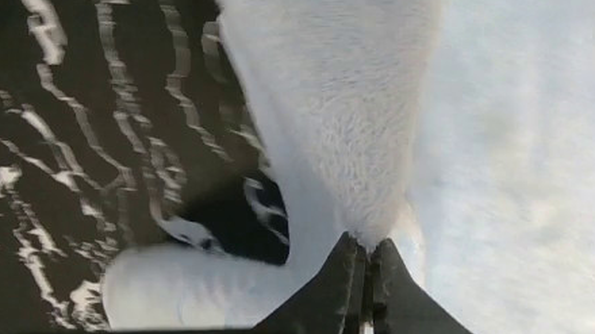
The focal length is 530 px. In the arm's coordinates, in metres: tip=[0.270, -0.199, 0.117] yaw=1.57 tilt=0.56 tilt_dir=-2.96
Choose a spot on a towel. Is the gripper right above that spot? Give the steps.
Towel: pixel (525, 69)
Going straight down, the gripper lands at: (400, 154)
Error right in the image ≈ 0.054 m
Error up in the image ≈ 0.041 m
Image right, in the arm's axes = (cos(yaw), sin(yaw)) = (cos(1.57), sin(1.57)) = (0.001, 1.000)
Image up, in the arm's axes = (-sin(yaw), cos(yaw)) = (-1.000, 0.001)
Move = error right × image right + error up × image up = 0.054 × (0.001, 1.000) + 0.041 × (-1.000, 0.001) = (-0.041, 0.054) m
Target = tip + move = (0.270, -0.199) + (-0.041, 0.054) = (0.229, -0.145) m
Distance to move = √((-0.041)² + 0.054²) = 0.068 m
Lined up (within 0.02 m)? 0.068 ≥ 0.02, so no
